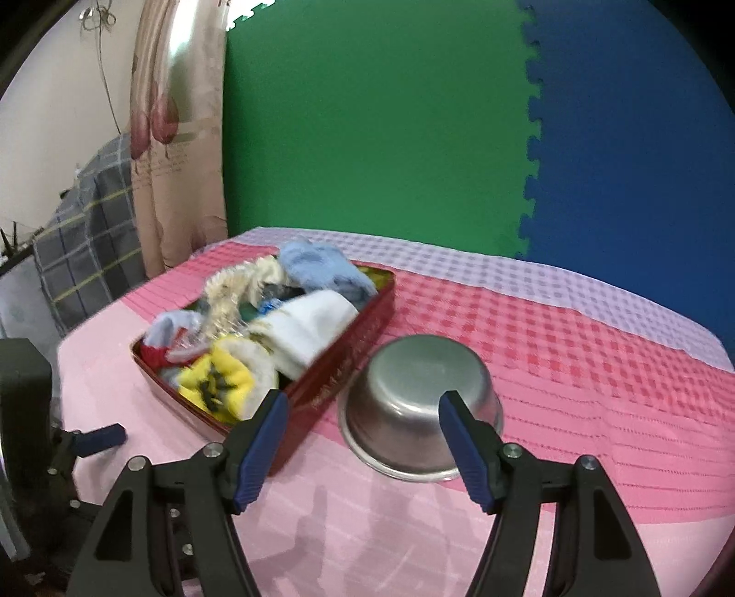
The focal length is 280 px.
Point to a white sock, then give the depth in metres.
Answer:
(308, 330), 0.199 metres

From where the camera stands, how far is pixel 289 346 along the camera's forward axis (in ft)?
0.599

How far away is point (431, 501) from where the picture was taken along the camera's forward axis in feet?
0.469

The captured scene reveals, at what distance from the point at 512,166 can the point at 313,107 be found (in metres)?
0.427

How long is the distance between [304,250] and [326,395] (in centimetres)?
15.0

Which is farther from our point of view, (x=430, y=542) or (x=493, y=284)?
(x=493, y=284)

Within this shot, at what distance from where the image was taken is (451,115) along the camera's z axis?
0.393m

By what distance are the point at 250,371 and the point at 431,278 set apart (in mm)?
320

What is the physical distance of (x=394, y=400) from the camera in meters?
0.168

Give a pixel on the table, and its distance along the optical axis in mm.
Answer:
[574, 349], 256 mm

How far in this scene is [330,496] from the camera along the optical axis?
149 mm

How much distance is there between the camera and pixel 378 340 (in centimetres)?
28.5

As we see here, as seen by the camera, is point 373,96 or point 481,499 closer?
point 481,499

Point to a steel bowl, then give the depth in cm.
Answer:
(418, 404), 16.4 cm

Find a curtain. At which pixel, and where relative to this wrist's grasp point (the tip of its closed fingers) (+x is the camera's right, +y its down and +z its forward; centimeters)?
[179, 151], offset (-45.0, -43.7, 36.3)

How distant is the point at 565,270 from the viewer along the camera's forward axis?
1.342ft

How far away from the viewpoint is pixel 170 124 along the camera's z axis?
434mm

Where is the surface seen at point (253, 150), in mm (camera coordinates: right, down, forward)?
(-290, -435, 612)

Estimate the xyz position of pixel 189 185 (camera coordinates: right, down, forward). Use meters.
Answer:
(-0.440, -0.329, 0.558)

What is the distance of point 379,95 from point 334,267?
1.388 feet
